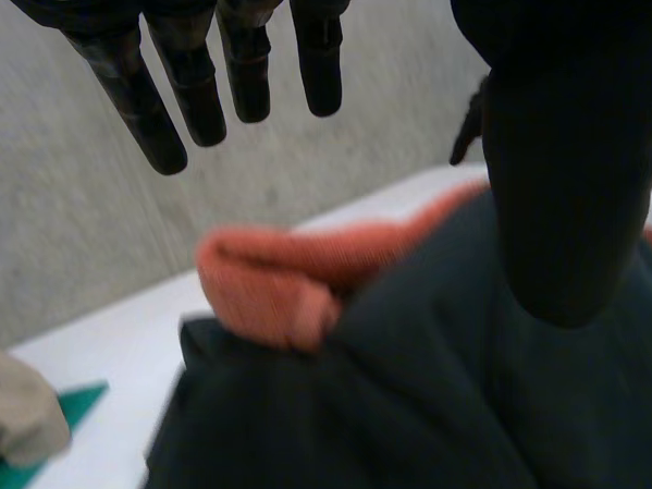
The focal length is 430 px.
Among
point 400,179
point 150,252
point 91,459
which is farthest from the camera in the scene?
point 400,179

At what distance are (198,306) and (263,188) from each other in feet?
1.019

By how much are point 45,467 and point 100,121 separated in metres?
0.502

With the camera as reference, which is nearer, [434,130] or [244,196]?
[244,196]

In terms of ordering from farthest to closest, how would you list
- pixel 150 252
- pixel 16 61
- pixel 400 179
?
pixel 400 179 > pixel 150 252 > pixel 16 61

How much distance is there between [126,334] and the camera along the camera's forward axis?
0.539 meters

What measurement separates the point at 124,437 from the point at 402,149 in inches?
32.03

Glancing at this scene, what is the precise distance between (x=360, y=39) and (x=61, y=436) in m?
0.841

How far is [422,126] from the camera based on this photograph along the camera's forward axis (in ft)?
3.287

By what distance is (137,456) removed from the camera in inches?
12.06

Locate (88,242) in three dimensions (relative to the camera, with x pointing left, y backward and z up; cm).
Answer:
(36.7, -65.9, 0.3)

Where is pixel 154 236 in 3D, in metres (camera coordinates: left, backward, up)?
(0.286, -0.710, 0.013)

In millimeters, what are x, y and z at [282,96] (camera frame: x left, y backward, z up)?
(81, -803, 277)

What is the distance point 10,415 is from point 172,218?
44.7 centimetres

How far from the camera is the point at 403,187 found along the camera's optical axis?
0.916 m

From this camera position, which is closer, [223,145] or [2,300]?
[2,300]

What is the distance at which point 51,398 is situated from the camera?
0.334m

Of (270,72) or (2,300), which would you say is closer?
(2,300)

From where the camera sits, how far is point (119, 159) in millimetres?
669

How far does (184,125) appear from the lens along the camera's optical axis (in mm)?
711

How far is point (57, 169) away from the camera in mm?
626

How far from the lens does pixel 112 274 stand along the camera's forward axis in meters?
0.683

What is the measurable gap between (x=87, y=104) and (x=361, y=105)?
1.683 ft
